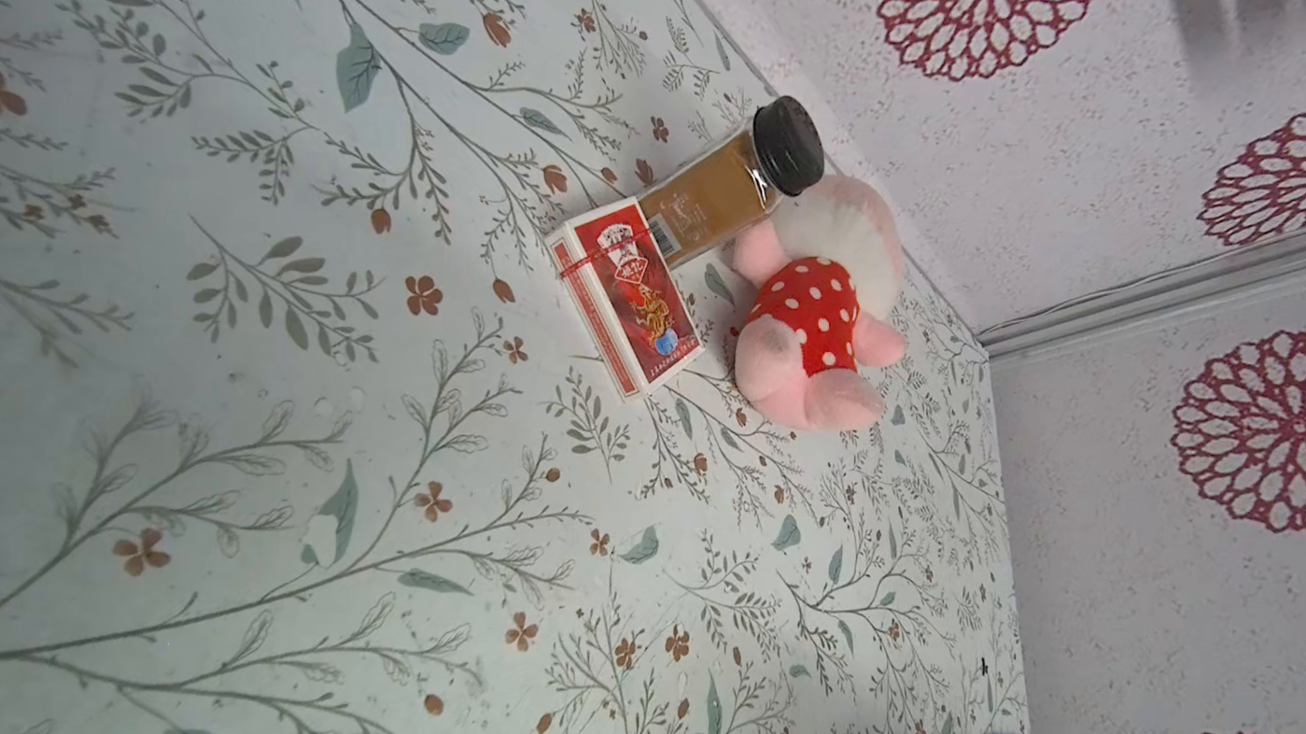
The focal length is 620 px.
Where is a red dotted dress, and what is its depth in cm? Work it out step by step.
Position in the image: (806, 295)
Edges: (774, 274), (853, 344)
Size in pixels = √((853 − 774)² + (344 − 274)²) = 106 px
Actual size ≈ 6.4 cm
Distance from the camera = focal length × actual size / size in pixels = 620 × 6.4 / 106 = 37.4 cm
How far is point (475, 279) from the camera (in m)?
0.279
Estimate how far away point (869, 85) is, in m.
0.584
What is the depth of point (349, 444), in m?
0.226
